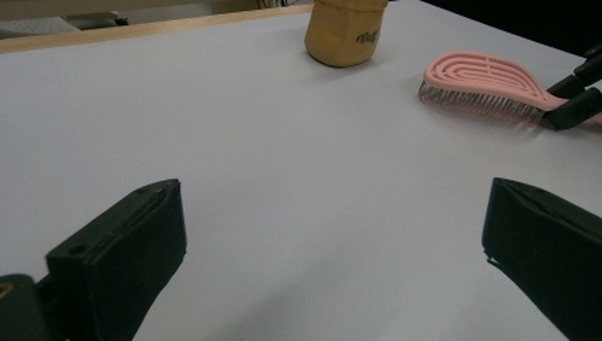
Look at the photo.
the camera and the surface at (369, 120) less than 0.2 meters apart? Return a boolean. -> false
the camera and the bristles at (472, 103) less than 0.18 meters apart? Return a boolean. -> false
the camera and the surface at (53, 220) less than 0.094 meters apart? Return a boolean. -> false
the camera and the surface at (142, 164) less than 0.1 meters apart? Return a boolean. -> false
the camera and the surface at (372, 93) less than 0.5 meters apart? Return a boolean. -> true
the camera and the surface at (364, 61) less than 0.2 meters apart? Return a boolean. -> false
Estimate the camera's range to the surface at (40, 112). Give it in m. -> 0.225 meters
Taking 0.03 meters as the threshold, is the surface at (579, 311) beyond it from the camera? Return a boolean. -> true
